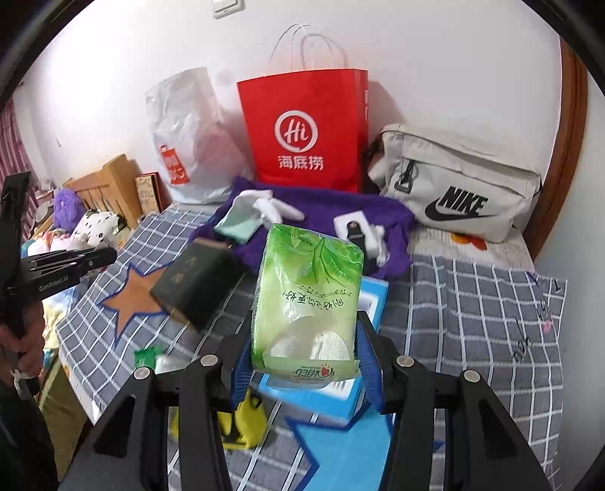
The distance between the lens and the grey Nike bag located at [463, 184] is 32.3 centimetres.
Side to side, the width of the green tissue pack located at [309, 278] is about 4.8 centimetres.
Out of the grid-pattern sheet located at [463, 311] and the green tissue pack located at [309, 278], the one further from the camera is the grid-pattern sheet.
